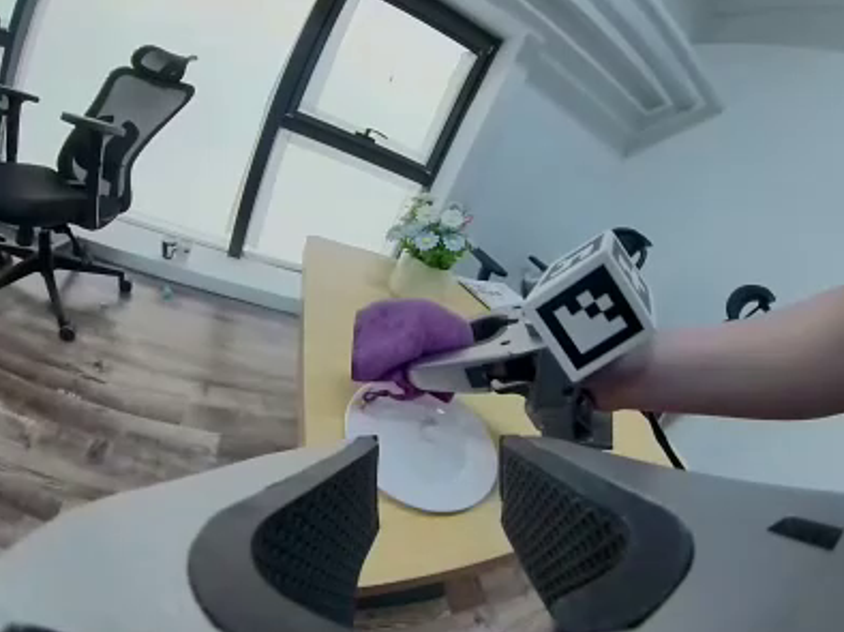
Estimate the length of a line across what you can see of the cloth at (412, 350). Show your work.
Real size ≈ 8.5 cm
Edges: (412, 298), (412, 395)
Size in the image = 395 - 298 = 97 px
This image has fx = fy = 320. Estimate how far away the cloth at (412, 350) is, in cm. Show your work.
Distance = focal length × real size / size in the image = 320 × 8.5 / 97 = 28.0 cm
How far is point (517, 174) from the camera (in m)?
1.740
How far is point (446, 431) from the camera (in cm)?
31.0
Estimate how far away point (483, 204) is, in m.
1.753
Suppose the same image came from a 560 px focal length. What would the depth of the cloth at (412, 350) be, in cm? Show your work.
Distance = focal length × real size / size in the image = 560 × 8.5 / 97 = 49.1 cm
